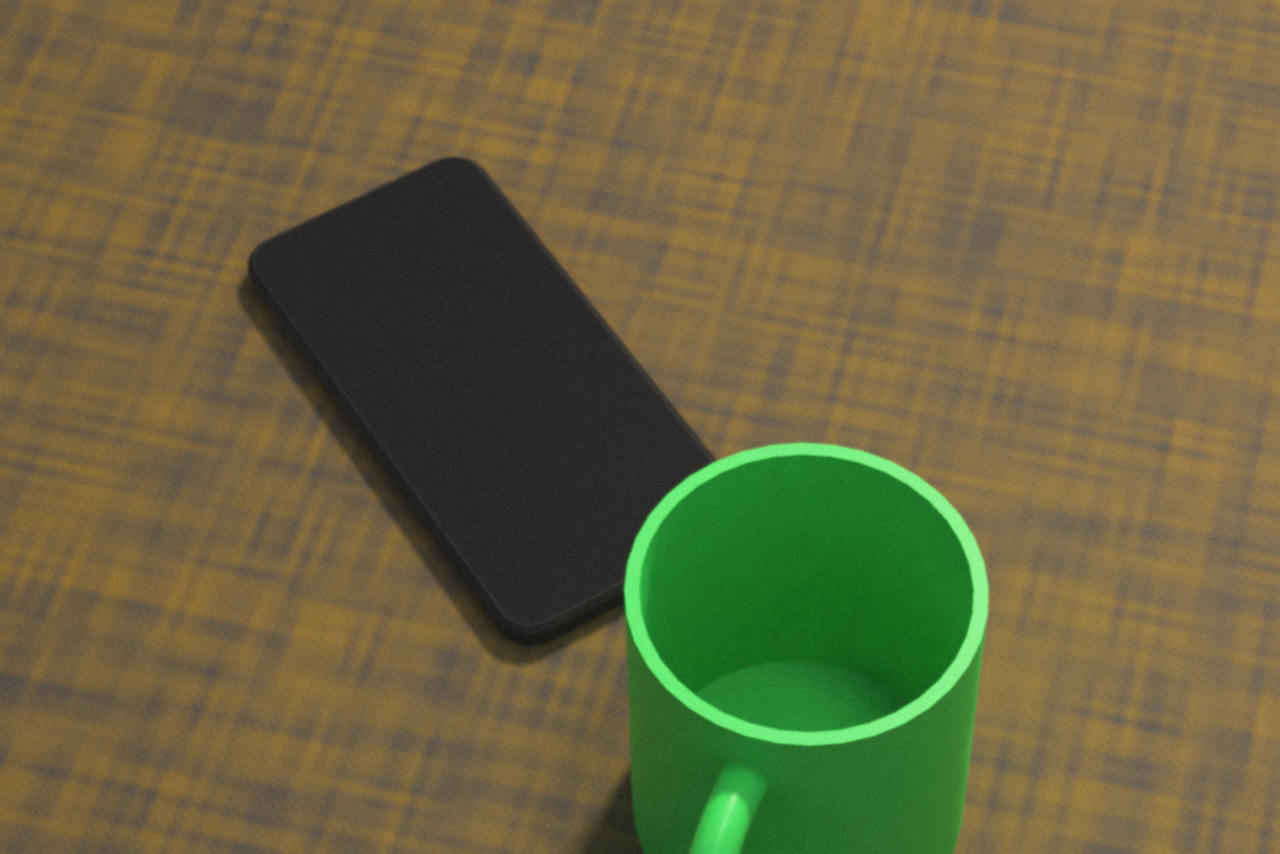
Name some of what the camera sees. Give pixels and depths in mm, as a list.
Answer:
- phone (482, 390): 817 mm

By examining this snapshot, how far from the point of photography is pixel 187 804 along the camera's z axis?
757 mm

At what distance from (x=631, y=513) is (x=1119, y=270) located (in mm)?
150

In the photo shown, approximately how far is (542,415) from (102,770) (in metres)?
0.140

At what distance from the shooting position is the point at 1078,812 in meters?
0.752

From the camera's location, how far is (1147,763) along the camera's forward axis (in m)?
0.759

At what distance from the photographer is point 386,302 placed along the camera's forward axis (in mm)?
835

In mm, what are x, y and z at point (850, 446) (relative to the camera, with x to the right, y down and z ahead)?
(52, 5, 815)

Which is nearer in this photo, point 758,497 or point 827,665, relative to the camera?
point 758,497

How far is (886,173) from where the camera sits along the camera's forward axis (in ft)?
2.851

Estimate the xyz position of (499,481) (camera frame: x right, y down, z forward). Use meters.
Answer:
(-0.034, 0.013, 0.800)

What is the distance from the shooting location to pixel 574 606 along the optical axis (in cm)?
77.8

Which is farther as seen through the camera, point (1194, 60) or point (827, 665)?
point (1194, 60)

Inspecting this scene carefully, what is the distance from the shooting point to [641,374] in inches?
32.27

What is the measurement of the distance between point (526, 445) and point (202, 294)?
10.3 cm

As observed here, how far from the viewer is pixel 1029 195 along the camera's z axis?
86.4 cm

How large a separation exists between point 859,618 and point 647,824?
0.069 metres

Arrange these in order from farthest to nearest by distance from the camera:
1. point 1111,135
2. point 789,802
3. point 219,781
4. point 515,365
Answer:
point 1111,135, point 515,365, point 219,781, point 789,802
